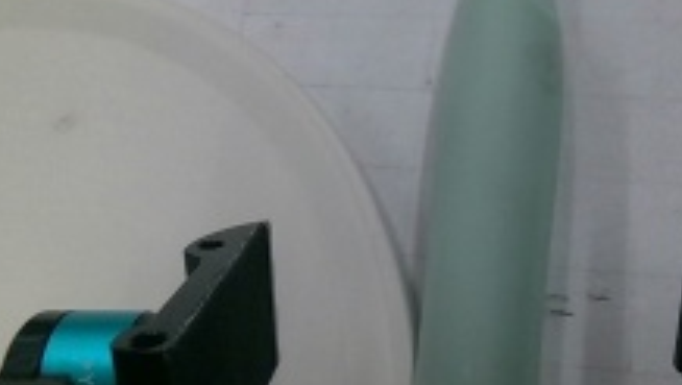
Find the depth of point (674, 10).
14.5 centimetres
Estimate depth: point (104, 67).
16.2 centimetres
Which one is more distant from the lens: point (330, 139) or point (192, 4)?
point (192, 4)
Tell me the distance from the camera to point (139, 286).
14.0 centimetres
What distance separates point (89, 7) from the camera?
16.8 centimetres
